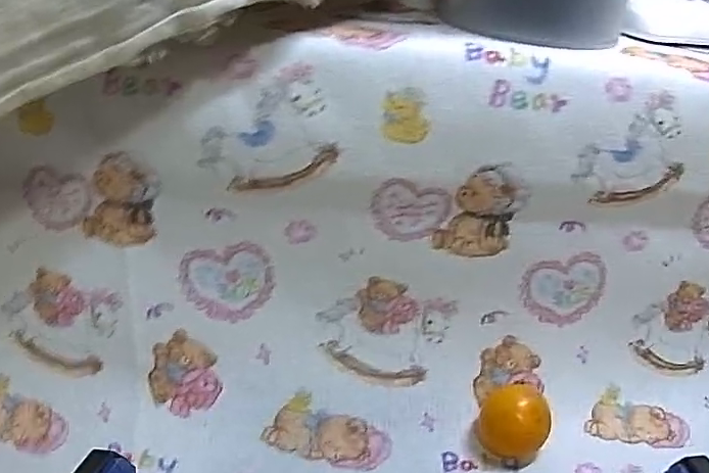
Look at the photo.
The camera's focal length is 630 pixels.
Question: Is the 1 cm finger gap too small to fit the small orange at pixel x=513, y=422? (Y/N)
Answer: Y

Question: Tell me which way the small orange at pixel x=513, y=422 should move sideways to be centred in the frame.
Answer: left

